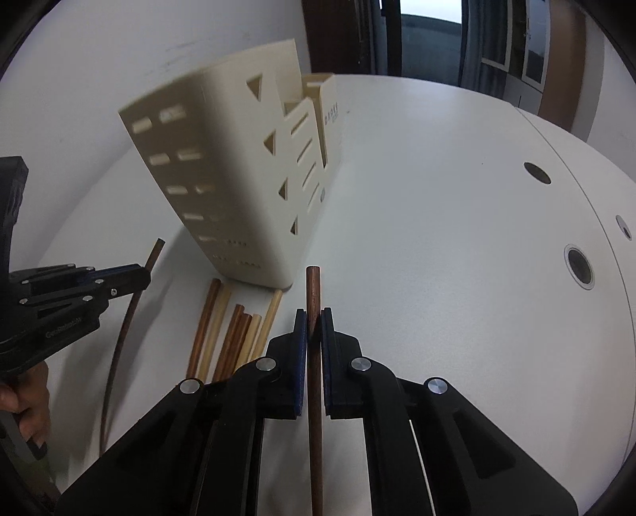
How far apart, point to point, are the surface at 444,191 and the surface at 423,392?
8.9 inches

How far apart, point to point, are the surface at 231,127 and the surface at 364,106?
15.8 inches

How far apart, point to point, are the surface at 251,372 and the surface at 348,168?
9.7 inches

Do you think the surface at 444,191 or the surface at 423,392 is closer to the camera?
the surface at 423,392

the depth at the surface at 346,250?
7.8 inches

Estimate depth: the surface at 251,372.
3.0 inches

